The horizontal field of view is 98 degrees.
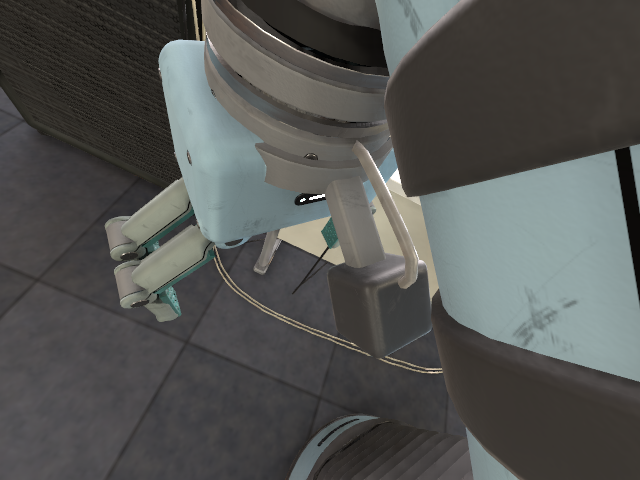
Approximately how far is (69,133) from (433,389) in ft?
5.637

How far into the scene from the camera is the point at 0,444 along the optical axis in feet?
2.324

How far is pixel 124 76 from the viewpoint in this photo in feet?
2.456

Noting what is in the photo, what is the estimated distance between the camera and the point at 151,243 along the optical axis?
142 millimetres

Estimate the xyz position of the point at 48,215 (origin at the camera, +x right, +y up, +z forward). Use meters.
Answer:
(-0.959, 0.087, 0.986)

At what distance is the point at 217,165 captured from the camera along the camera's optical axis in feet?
0.237

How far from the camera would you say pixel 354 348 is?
109.6cm

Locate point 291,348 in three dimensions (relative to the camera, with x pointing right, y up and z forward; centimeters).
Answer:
(-10.5, -39.9, 102.5)

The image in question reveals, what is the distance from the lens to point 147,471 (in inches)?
30.13

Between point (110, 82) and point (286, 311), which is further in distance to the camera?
point (286, 311)

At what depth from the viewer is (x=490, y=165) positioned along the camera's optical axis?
2.5cm

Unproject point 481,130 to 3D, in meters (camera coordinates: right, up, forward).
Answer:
(0.014, 0.010, 0.024)

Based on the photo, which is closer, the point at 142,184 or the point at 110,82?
the point at 110,82

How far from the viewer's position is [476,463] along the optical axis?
4.2 centimetres

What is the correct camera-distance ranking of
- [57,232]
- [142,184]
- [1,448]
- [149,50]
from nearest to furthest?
[149,50] < [1,448] < [57,232] < [142,184]

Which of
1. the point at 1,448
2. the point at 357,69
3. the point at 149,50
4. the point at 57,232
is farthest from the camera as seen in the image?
the point at 57,232

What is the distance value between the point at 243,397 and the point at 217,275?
17.06 inches

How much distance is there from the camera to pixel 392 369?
1.103 m

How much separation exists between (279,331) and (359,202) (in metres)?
1.030

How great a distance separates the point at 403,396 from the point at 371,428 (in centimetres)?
37.8

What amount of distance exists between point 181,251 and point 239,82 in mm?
80

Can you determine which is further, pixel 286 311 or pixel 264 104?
pixel 286 311

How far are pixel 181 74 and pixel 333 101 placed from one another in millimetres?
47
